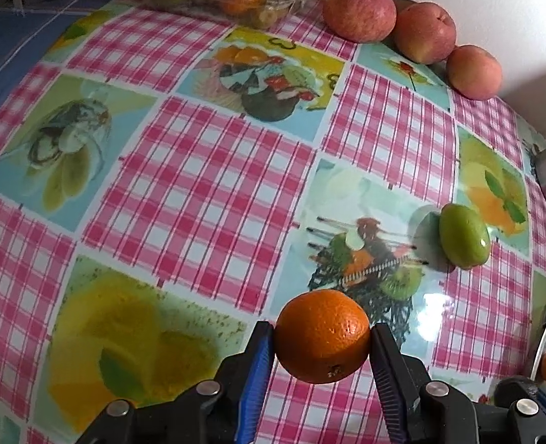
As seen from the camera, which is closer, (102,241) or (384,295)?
(102,241)

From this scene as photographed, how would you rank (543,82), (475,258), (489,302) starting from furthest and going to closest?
(543,82) > (489,302) > (475,258)

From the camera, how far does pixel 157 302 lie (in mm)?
164

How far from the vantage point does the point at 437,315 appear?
192mm

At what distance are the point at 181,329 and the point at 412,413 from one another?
133 millimetres

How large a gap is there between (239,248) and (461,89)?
31.7 centimetres

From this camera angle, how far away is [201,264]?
177mm

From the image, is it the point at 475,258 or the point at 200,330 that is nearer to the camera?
the point at 200,330

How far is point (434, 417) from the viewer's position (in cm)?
6.1

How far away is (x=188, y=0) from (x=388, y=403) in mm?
352

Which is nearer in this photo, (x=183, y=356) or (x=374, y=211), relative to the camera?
(x=183, y=356)

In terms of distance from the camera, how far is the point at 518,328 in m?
0.20

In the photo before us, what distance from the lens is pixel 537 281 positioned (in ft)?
0.74

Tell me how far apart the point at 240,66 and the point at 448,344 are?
0.900ft

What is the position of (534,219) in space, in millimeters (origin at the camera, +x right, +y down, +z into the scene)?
(290, -10, 255)

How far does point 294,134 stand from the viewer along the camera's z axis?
222mm

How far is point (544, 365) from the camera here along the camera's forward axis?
183mm

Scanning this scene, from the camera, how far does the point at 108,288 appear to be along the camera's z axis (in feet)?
0.53

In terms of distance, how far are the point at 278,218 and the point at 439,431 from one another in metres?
0.16

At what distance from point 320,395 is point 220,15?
0.34m

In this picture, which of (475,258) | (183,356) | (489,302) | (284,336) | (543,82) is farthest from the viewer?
(543,82)

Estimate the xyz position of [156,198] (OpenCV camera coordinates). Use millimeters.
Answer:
(-74, -16, 187)

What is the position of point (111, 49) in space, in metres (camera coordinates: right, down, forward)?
(-0.153, -0.159, 0.223)
